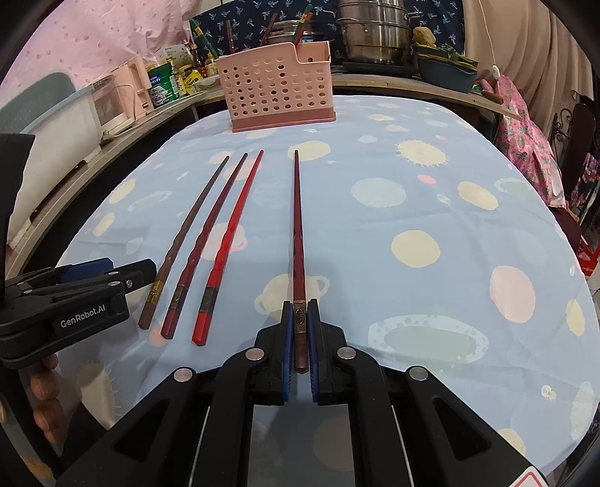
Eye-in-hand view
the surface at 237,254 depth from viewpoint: 16.7 centimetres.
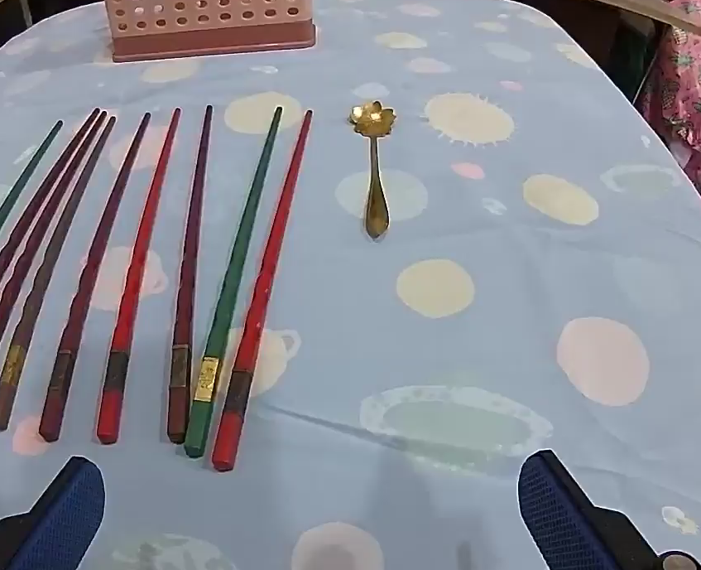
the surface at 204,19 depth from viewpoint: 38.6 centimetres.
